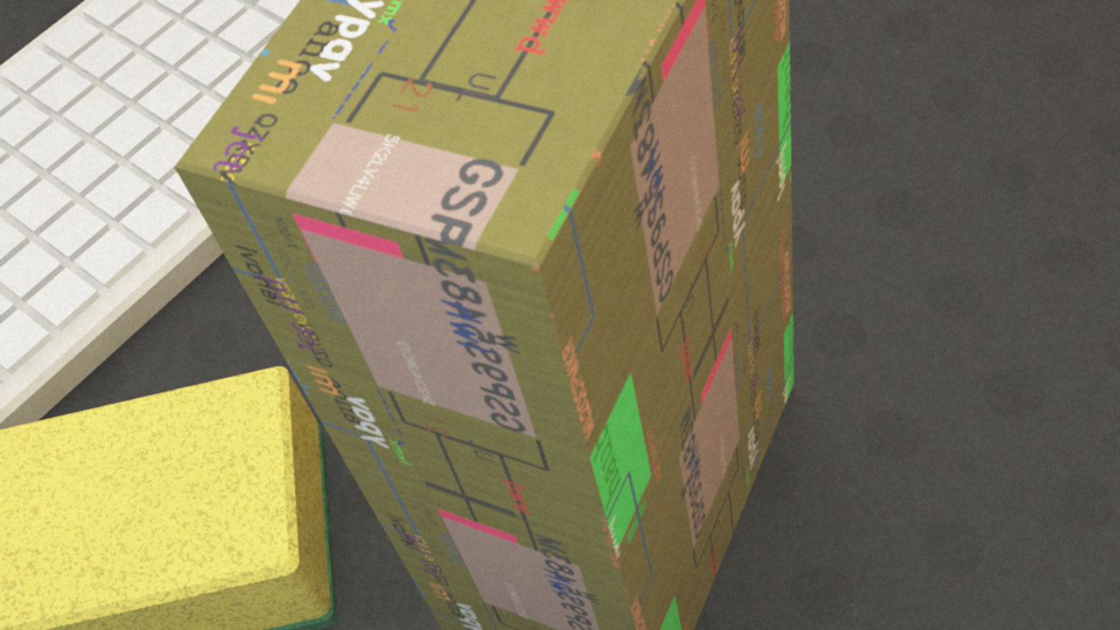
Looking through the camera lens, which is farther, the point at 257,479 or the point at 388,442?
the point at 257,479

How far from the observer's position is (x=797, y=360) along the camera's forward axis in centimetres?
37.6

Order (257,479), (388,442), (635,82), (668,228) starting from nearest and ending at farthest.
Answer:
1. (635,82)
2. (668,228)
3. (388,442)
4. (257,479)

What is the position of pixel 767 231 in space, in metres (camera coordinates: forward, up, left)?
(0.293, 0.018, -0.046)

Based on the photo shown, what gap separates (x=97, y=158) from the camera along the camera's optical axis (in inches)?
17.39

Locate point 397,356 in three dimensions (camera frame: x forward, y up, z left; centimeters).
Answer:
(21.9, -0.7, 2.7)

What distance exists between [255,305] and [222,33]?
0.886ft

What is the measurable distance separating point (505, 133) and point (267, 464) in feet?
0.57

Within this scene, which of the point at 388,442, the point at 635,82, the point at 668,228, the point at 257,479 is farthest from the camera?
the point at 257,479

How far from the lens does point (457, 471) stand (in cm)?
24.9

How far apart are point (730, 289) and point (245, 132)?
115 mm

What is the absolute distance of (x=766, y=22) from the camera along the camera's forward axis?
24.7 centimetres

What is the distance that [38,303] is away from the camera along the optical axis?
1.341 feet

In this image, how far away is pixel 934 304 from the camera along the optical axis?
0.38 meters

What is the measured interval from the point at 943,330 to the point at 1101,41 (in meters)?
0.13

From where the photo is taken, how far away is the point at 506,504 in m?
0.25

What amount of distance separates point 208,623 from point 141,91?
20.6 centimetres

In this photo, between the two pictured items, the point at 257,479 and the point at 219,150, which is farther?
the point at 257,479

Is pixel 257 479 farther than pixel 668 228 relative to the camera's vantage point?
Yes

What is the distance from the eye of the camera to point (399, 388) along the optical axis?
229 mm

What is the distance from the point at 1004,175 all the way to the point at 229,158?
0.910 ft

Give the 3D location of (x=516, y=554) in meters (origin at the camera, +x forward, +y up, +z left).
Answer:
(0.273, -0.049, 0.009)

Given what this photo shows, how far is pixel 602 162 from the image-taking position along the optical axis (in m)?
0.19
